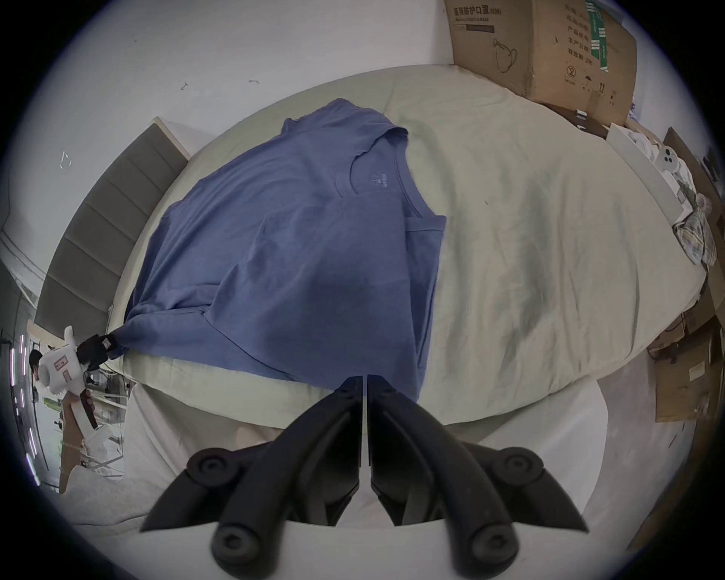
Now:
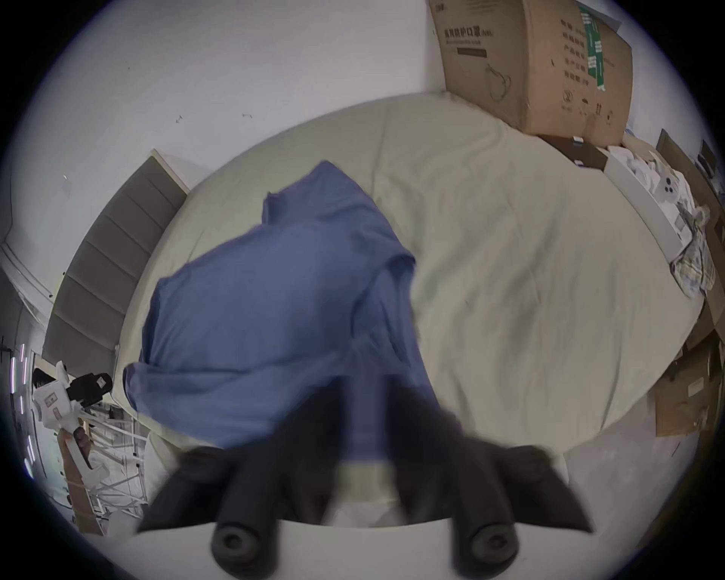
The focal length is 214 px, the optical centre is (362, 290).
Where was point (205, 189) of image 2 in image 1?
[208, 150]
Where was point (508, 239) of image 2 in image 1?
[518, 165]
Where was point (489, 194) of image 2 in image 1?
[496, 133]
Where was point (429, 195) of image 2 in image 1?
[439, 129]
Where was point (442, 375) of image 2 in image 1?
[467, 267]
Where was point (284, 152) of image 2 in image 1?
[291, 109]
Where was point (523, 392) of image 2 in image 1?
[554, 292]
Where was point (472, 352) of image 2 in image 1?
[495, 247]
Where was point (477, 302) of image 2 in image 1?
[494, 205]
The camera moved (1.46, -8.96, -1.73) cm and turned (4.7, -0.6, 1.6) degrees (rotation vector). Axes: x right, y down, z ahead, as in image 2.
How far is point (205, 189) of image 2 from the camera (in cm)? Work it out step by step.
Match in image 1: (208, 150)
Lens distortion: too large to triangulate
Depth by eye ≈ 73.7 cm
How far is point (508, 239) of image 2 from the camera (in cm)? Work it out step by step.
Match in image 1: (518, 165)
Lens distortion: too large to triangulate
Depth by eye ≈ 23.1 cm
